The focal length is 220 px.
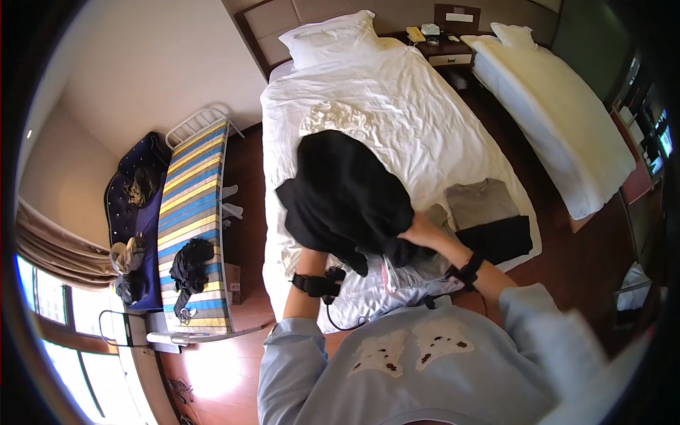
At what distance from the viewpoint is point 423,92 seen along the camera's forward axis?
109.9 centimetres

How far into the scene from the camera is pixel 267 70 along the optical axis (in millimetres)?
1522

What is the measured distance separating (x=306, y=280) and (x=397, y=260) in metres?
0.292

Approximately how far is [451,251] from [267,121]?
129.8cm

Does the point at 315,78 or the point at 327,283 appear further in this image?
the point at 315,78

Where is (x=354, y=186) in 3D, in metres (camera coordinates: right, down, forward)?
(0.011, -0.029, 0.285)

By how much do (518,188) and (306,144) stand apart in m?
0.954

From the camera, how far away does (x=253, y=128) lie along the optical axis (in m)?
1.937

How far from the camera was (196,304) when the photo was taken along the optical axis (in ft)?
3.454

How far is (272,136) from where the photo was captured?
3.861ft

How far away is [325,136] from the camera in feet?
0.945

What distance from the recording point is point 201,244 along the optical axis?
1.173 meters

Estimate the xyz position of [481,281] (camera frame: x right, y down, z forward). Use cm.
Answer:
(23.8, 12.9, 31.4)

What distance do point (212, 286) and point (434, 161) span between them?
54.78 inches

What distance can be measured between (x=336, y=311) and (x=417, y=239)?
0.509 metres

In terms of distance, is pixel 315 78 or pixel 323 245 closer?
pixel 323 245

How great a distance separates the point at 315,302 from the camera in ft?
1.115

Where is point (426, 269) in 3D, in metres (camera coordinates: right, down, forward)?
(0.250, 0.192, 0.632)

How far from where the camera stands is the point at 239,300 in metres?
1.365

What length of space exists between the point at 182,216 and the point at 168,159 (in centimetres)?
97.8
